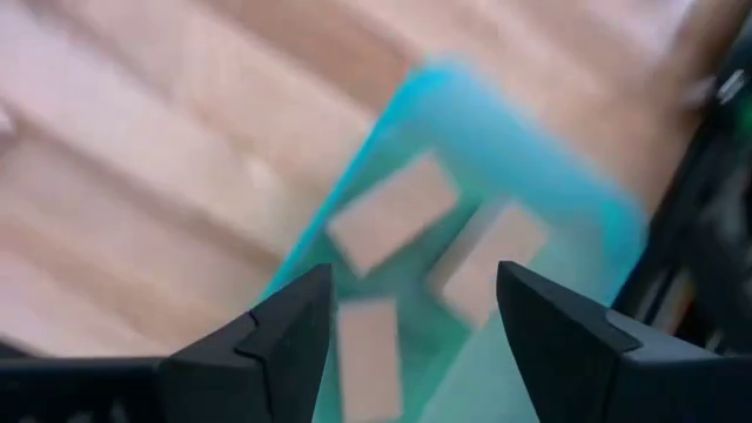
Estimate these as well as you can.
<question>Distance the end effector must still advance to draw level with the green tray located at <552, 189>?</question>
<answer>126 millimetres or so.</answer>
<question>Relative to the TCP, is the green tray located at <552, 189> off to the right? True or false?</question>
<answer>true</answer>
